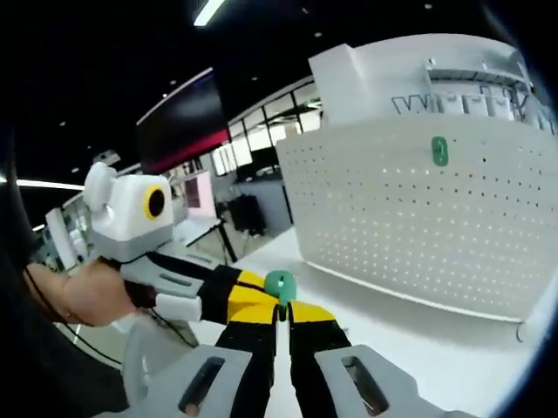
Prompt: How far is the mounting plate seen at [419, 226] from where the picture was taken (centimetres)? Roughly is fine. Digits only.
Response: 26

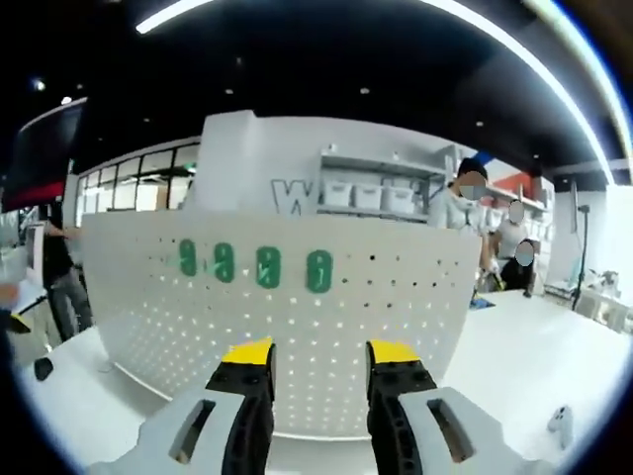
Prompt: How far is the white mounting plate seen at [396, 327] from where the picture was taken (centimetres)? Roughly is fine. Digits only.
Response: 22

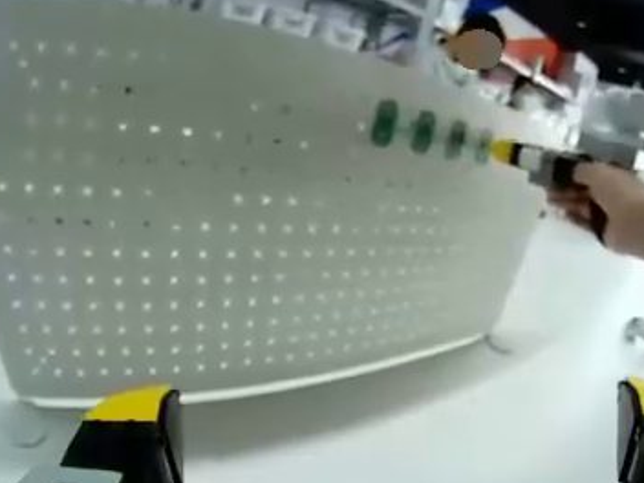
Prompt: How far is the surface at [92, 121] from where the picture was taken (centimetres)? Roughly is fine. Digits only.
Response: 24

